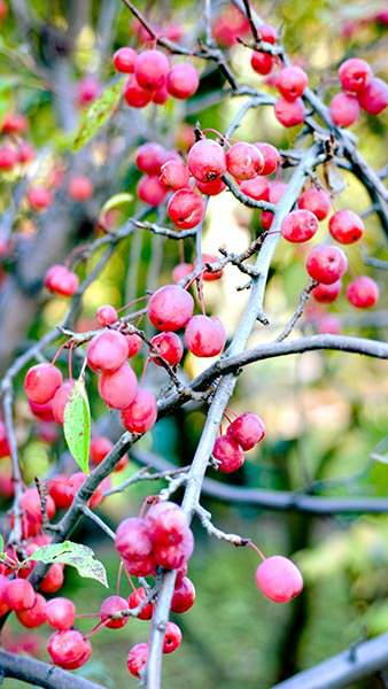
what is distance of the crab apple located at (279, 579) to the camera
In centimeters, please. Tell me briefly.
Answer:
Around 56.5 cm.
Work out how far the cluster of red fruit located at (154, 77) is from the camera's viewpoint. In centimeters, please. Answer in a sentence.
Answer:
That's 76.5 cm.
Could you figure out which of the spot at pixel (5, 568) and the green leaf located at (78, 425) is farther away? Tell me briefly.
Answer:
the spot at pixel (5, 568)
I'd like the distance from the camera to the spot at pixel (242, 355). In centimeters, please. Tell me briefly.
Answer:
Estimated at 54.0 cm.
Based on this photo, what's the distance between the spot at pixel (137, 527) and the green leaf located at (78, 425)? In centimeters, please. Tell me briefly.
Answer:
Best guess: 7.8 cm.
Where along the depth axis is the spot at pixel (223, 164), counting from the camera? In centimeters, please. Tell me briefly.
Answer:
Close to 59.5 cm.
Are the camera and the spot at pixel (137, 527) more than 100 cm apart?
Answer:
nope
